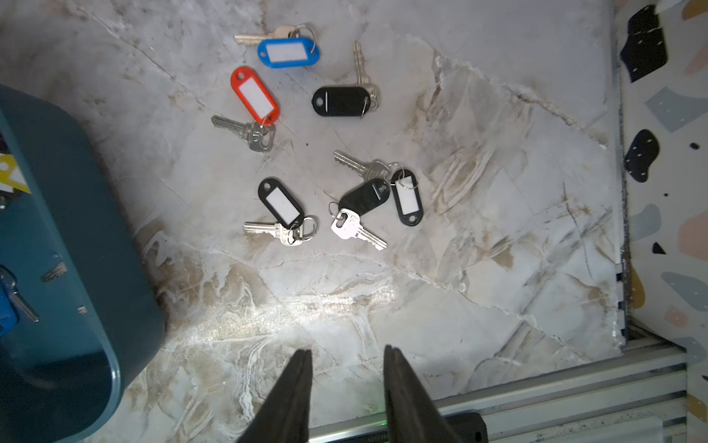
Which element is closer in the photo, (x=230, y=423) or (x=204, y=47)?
(x=204, y=47)

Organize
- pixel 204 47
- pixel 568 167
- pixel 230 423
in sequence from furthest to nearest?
pixel 230 423, pixel 568 167, pixel 204 47

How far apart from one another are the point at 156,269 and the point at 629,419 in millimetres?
495

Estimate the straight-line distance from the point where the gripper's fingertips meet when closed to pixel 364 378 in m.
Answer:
0.177

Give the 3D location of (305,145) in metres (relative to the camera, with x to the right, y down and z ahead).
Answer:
(-0.037, -0.060, 0.214)

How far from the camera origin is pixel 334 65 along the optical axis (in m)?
0.206

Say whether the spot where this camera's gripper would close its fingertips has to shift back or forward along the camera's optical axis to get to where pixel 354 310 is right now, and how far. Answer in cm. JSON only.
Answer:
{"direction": "forward", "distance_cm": 14.0}

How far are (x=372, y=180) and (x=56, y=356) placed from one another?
1.063ft

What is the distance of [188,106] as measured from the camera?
0.206 m

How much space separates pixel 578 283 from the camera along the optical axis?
0.240 metres

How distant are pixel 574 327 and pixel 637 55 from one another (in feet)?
0.841

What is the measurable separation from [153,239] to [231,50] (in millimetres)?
164

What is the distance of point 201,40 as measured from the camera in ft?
0.656

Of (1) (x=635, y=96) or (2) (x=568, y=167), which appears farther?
(1) (x=635, y=96)

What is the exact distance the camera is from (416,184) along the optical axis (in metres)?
0.218

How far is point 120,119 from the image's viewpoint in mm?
205

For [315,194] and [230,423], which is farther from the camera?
[230,423]

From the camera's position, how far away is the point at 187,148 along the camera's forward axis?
21.0 cm

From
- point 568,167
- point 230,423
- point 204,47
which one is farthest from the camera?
point 230,423

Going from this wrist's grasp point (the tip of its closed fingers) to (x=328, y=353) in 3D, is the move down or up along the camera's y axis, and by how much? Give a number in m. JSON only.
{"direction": "down", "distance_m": 0.069}

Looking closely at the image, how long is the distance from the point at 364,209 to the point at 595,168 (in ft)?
0.705

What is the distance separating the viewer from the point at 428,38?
0.678 ft

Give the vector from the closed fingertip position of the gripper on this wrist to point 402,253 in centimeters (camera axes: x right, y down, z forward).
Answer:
(4.9, -2.3, 13.4)

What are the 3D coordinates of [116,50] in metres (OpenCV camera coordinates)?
(-0.186, -0.127, 0.199)

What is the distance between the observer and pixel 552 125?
0.721 feet

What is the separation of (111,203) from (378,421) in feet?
0.998

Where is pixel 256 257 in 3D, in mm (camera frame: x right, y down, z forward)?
(-84, 31, 225)
